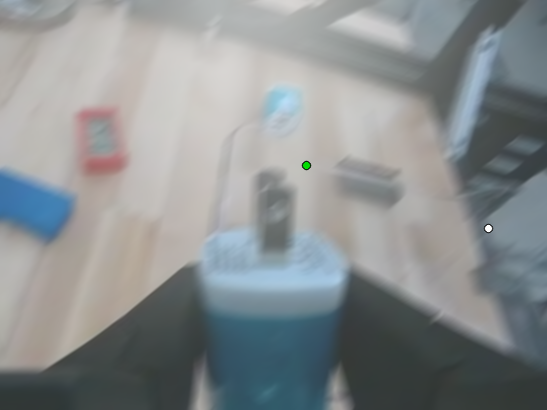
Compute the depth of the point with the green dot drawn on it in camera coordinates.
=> 45.3 centimetres.
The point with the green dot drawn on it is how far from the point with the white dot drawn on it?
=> 21.0 centimetres.
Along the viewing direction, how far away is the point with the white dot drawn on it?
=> 48.8 centimetres.
